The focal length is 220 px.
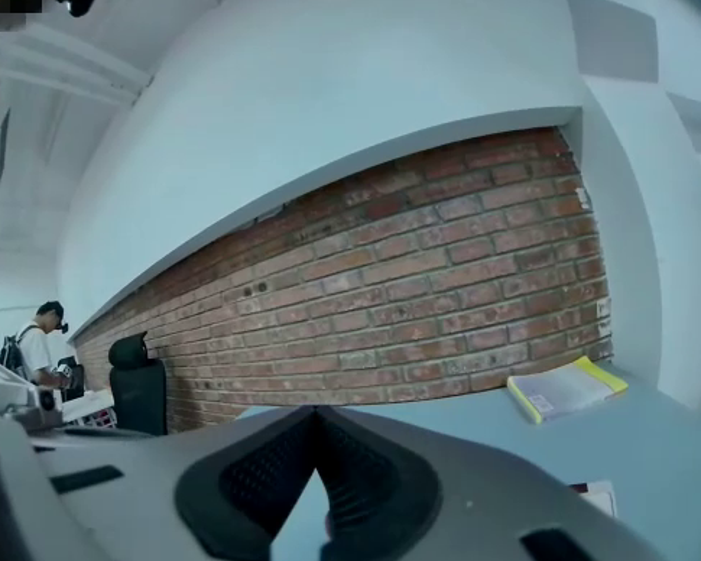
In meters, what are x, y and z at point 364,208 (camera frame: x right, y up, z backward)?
(0.044, 0.207, -0.628)

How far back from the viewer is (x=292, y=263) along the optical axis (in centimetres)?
68.7

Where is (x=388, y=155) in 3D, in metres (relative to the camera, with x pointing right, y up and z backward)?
(0.101, 0.320, -0.531)

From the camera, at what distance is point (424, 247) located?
0.586 m

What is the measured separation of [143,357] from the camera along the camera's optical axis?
0.733 metres

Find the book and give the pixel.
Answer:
[567,391]

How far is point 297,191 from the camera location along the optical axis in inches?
23.52

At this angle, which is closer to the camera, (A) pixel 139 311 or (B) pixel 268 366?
(B) pixel 268 366

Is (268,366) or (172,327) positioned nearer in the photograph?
(268,366)

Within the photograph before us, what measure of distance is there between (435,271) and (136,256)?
126.2 centimetres

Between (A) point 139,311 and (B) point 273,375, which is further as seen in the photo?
(A) point 139,311

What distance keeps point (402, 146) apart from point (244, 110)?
52.5 cm

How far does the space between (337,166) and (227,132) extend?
0.432 metres

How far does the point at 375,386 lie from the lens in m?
0.612

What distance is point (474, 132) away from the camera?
478mm

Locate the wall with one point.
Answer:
(409, 287)

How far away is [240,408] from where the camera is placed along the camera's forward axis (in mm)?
750

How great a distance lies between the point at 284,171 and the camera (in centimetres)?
54.1

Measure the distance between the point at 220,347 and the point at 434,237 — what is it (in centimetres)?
87.6
